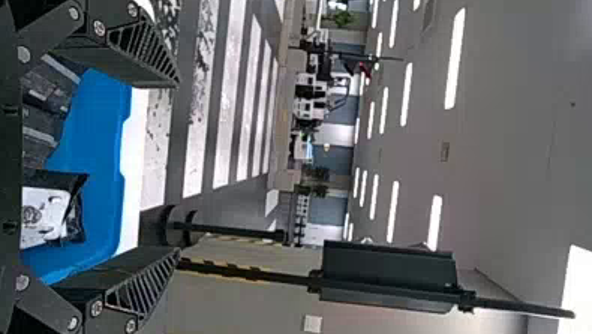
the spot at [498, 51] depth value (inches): 127
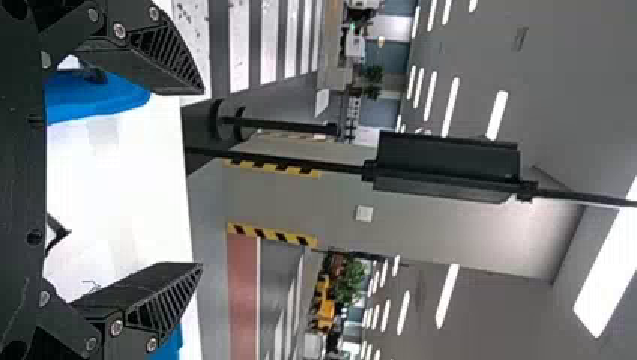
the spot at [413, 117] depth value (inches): 390
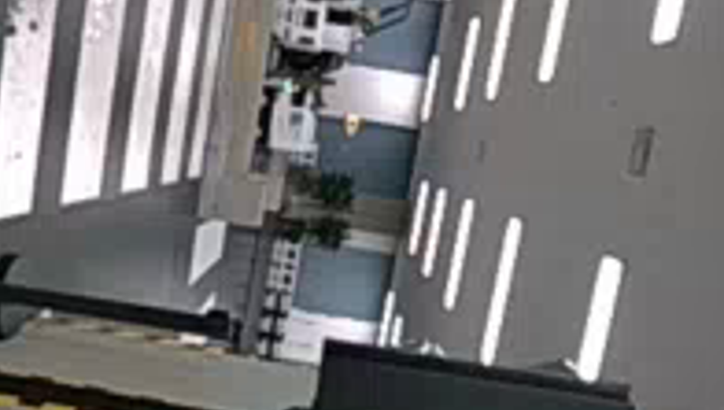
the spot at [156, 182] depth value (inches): 200
